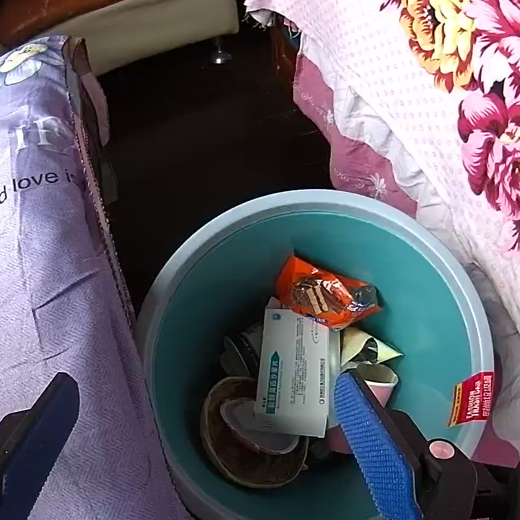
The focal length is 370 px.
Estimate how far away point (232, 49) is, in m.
1.060
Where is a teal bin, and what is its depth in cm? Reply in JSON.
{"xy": [217, 284], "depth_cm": 28.4}
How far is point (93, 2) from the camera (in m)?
0.673
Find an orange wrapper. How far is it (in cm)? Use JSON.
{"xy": [333, 300], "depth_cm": 29.8}
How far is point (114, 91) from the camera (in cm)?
105.1
